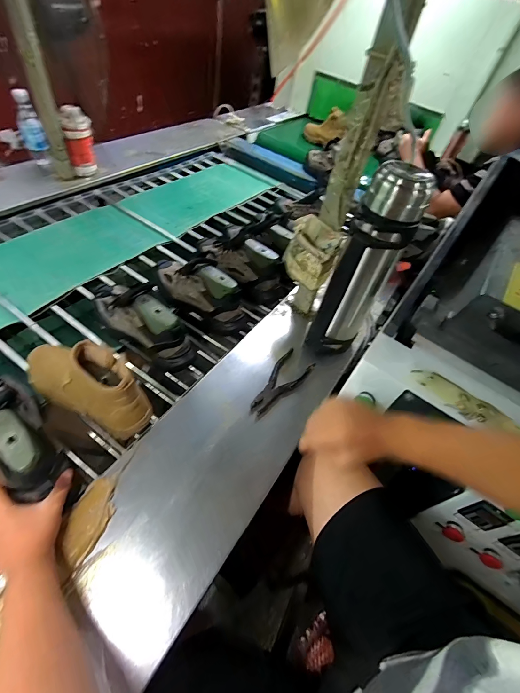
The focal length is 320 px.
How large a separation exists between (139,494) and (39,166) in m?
1.325

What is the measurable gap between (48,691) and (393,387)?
22.80 inches

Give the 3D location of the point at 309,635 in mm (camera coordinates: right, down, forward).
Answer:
(83, 486, 536)

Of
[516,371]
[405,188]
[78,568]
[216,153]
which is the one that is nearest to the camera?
[78,568]

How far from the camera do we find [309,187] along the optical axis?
4.926ft

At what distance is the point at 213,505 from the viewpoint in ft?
1.762

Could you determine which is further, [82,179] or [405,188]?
[82,179]

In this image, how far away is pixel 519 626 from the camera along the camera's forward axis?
2.443ft

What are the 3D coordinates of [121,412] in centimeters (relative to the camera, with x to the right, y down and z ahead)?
(-23.6, 11.2, 54.3)

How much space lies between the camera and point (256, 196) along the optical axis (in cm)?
139.1

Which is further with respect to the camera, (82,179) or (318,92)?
(318,92)

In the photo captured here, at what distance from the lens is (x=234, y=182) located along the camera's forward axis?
4.554 feet

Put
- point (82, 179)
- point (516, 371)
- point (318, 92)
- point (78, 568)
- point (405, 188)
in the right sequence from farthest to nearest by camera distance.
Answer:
point (318, 92) → point (82, 179) → point (516, 371) → point (405, 188) → point (78, 568)

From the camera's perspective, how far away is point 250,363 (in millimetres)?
734

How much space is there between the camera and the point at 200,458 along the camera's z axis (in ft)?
1.884

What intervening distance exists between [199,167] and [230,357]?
1198mm

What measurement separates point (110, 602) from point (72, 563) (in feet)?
0.246

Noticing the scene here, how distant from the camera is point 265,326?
822 millimetres

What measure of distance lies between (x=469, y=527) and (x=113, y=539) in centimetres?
69.5

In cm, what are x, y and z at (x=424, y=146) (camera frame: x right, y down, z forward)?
(66.4, -80.8, 128.8)

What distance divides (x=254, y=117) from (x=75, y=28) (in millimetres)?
1497

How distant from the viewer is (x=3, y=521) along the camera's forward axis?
16.77 inches

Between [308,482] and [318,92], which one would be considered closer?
[308,482]
